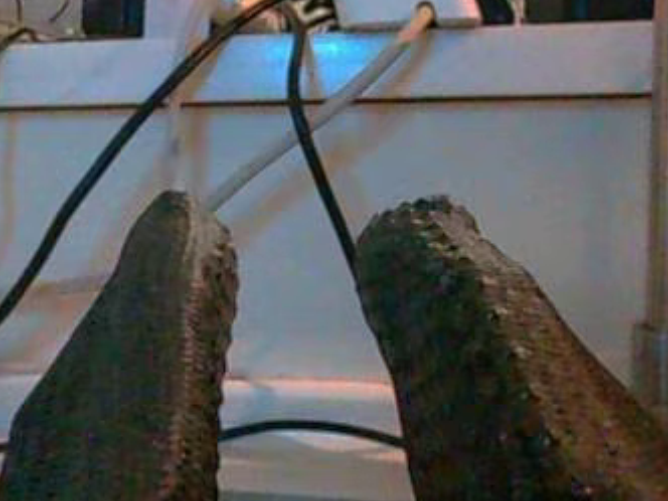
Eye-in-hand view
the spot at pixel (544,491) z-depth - 0.065 m
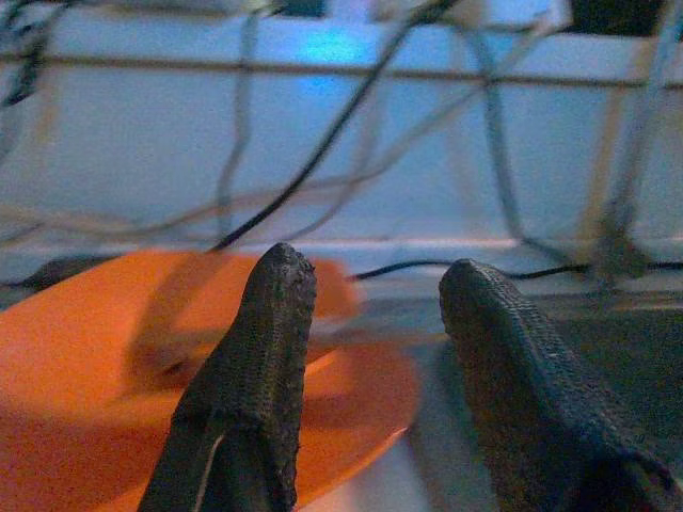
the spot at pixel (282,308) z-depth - 0.076 m
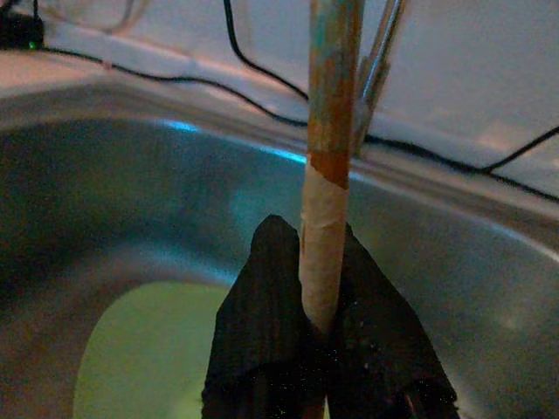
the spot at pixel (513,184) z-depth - 0.364 m
